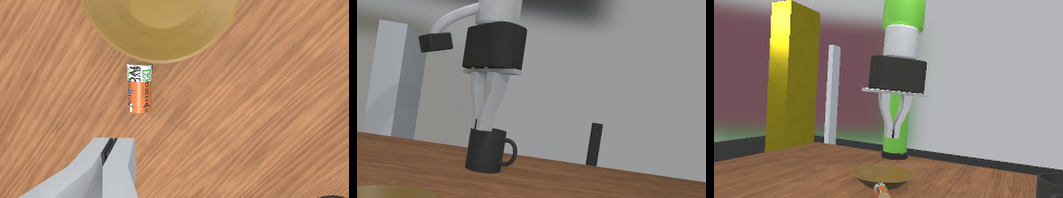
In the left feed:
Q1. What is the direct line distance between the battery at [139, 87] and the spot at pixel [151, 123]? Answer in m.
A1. around 0.058 metres

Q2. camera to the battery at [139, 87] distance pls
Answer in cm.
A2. around 20.5 centimetres

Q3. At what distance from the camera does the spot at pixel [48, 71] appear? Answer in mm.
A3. around 232 millimetres

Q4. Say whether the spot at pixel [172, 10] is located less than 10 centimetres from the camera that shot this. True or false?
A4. false

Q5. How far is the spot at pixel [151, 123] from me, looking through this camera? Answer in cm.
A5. around 24.5 centimetres

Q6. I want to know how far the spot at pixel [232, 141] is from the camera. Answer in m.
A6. around 0.246 metres

